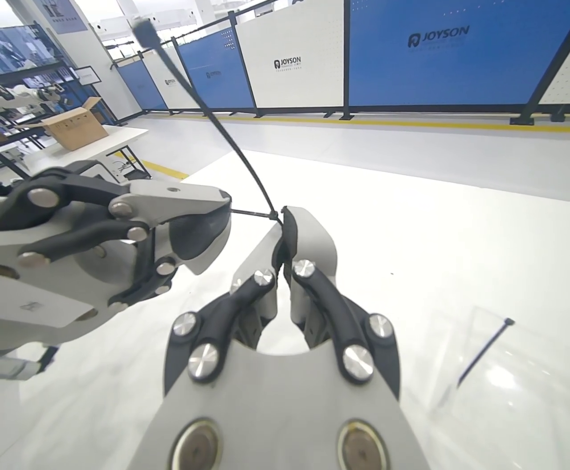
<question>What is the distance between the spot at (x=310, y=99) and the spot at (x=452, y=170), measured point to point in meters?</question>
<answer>roughly 1.68 meters</answer>
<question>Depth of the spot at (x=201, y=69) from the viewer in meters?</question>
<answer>roughly 2.77 meters</answer>
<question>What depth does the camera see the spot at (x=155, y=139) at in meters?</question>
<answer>roughly 2.89 meters</answer>
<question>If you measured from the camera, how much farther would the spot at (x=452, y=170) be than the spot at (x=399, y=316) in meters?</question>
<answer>roughly 1.06 meters</answer>
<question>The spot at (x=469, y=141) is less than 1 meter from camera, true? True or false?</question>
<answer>false</answer>
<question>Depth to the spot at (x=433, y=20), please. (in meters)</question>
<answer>roughly 1.45 meters</answer>
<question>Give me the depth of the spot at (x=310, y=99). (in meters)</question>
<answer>roughly 2.28 meters</answer>
